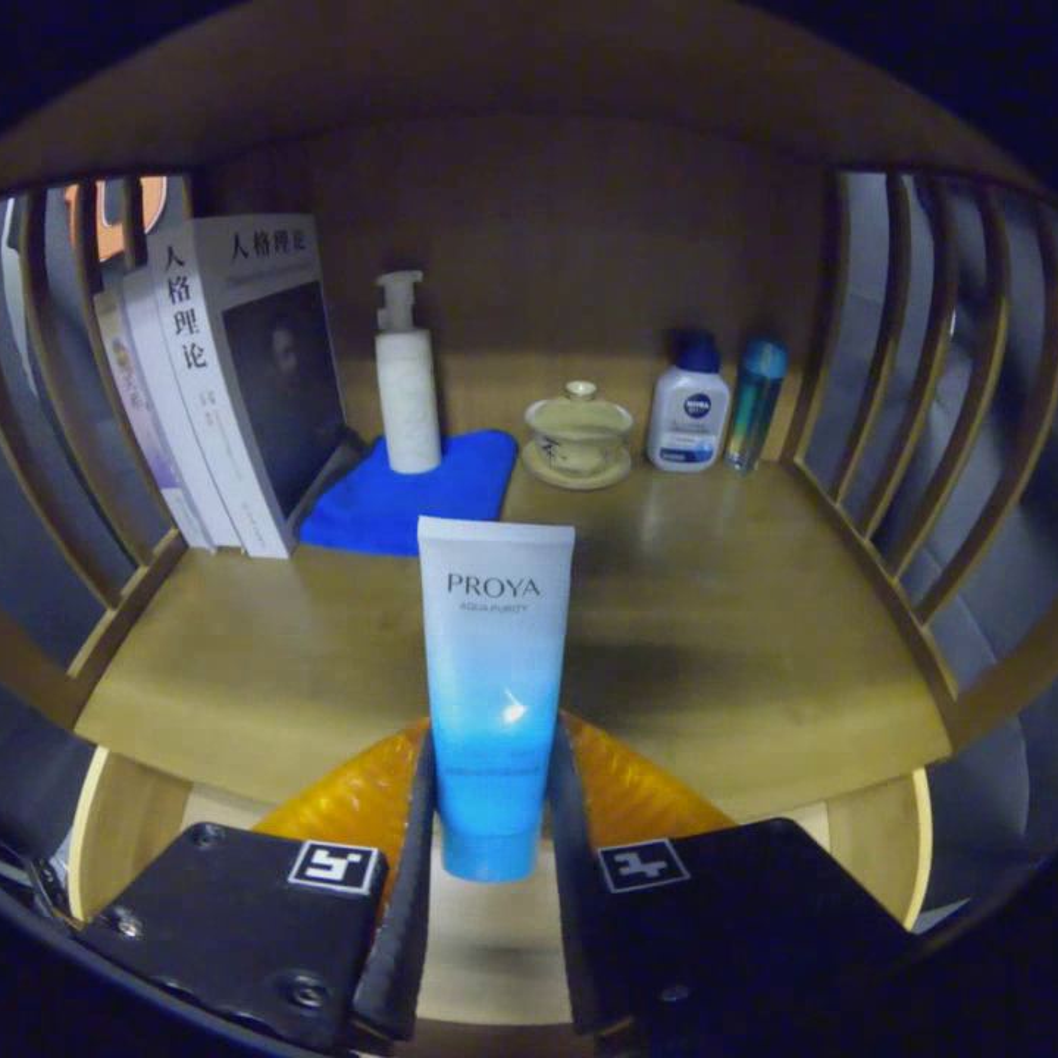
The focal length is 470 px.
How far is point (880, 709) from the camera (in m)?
0.178
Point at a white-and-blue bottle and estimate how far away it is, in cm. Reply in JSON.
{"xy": [689, 412], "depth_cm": 33.0}
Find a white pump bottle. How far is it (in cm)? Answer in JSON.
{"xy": [407, 375], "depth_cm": 32.0}
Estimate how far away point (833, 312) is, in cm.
27.3
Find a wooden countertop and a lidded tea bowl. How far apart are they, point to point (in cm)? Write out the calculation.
Wooden countertop: at (723, 647), depth ≈ 23.0 cm
Lidded tea bowl: at (579, 434), depth ≈ 32.6 cm
Gap in the image plane ≈ 16.5 cm
Depth gap = 32.6 − 23.0 = 9.6 cm
Distance = √(gap in the image plane² + depth gap²) = √(16.5² + 9.6²) = 19.1 cm
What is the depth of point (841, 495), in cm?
30.4
